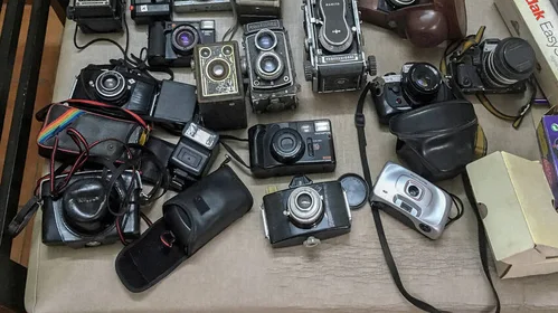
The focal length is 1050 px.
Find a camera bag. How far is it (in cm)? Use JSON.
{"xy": [183, 228], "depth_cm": 149.7}
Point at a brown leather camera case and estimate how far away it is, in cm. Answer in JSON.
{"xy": [418, 16], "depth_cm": 162.9}
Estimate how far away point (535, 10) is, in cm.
162.5
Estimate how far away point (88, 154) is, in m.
1.53
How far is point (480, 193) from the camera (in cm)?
152.5
